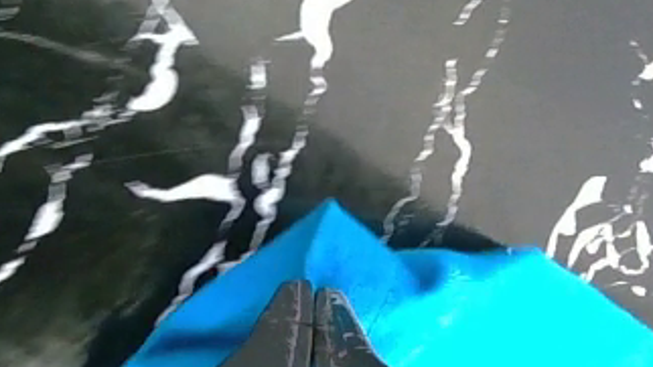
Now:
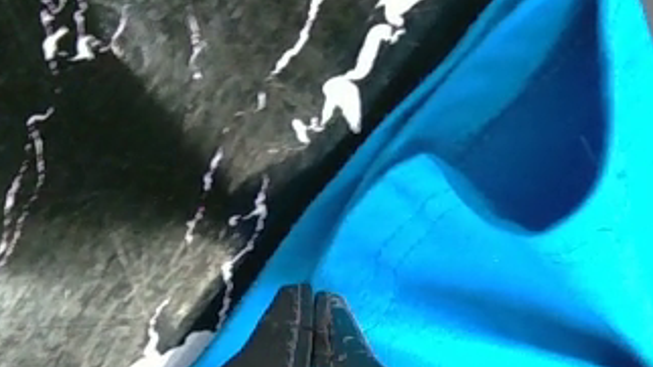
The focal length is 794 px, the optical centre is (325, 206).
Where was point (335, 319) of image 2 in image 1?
on the gripper
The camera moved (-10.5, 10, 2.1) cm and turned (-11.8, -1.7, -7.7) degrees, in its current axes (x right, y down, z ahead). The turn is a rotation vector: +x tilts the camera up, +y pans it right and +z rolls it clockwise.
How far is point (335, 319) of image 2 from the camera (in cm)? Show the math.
In image 1: it moves with the camera, so can't triangulate
Depth by eye ≈ 12.5 cm
